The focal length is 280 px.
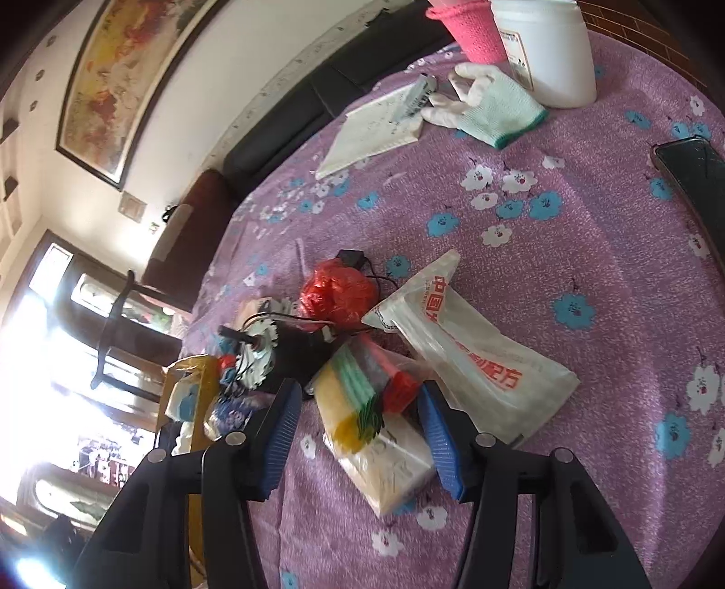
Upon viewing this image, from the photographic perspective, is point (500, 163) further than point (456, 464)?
Yes

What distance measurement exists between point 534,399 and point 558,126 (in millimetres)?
209

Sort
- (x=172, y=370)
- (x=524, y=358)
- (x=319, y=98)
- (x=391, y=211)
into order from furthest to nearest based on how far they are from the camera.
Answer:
(x=319, y=98)
(x=172, y=370)
(x=391, y=211)
(x=524, y=358)

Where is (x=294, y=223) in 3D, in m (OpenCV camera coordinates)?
(-0.090, -0.127, 0.372)

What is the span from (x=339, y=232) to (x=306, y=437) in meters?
0.198

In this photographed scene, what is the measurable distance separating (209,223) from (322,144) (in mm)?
1334

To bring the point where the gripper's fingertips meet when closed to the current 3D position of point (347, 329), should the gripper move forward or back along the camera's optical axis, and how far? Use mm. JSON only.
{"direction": "forward", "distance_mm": 67}

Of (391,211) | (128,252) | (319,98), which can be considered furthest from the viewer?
(128,252)

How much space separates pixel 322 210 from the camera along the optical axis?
1.083ft

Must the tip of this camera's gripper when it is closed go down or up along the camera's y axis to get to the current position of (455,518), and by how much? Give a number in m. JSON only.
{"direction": "down", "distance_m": 0.068}

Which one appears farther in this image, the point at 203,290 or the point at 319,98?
the point at 319,98

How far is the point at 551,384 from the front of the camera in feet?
0.325

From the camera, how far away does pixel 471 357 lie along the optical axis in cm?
11.3

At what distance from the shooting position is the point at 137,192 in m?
1.667

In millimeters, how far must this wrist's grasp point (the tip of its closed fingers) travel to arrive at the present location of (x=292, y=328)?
88

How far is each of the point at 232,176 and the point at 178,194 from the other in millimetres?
768

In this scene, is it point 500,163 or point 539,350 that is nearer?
point 539,350

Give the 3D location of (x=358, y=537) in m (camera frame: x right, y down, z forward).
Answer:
(0.000, 0.140, 0.133)

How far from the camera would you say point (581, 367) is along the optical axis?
0.099 metres

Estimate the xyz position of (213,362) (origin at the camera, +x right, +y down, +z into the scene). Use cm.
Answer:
(-17.1, 5.8, 29.3)

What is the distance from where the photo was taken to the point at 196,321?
1.653ft

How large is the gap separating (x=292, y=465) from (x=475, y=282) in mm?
190

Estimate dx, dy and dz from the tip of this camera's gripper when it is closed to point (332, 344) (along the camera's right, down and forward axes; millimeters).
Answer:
(-21, -13, 84)

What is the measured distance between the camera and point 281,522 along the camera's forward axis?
17.4cm

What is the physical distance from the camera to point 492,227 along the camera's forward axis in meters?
0.163

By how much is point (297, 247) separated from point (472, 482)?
30.0 cm

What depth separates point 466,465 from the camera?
0.216 ft
